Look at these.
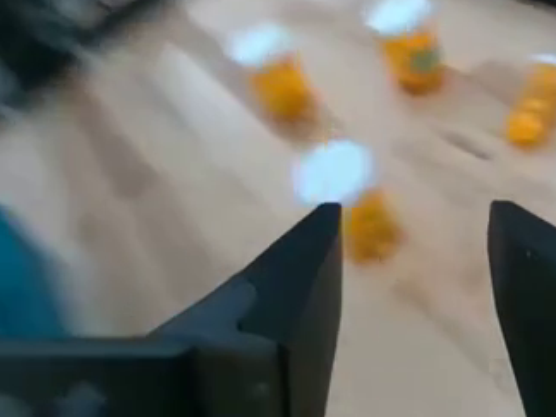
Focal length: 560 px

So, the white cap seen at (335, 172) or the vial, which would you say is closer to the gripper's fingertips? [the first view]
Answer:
The white cap
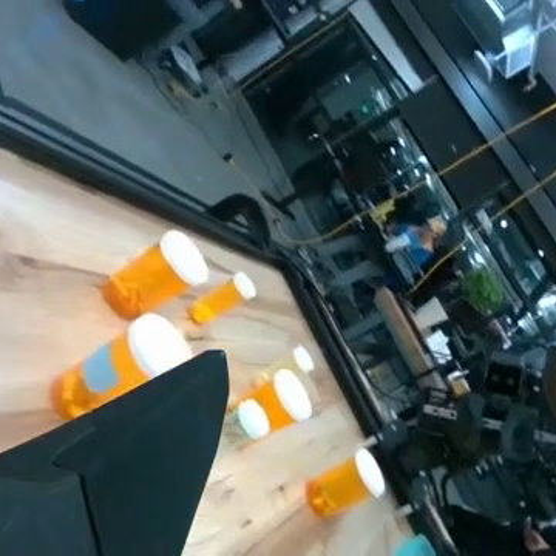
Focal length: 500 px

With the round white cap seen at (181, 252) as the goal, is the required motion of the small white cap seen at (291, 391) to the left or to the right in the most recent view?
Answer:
Left
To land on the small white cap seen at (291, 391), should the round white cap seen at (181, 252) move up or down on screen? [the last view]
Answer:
Down
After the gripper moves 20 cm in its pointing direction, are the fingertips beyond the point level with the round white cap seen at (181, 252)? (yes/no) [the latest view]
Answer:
No
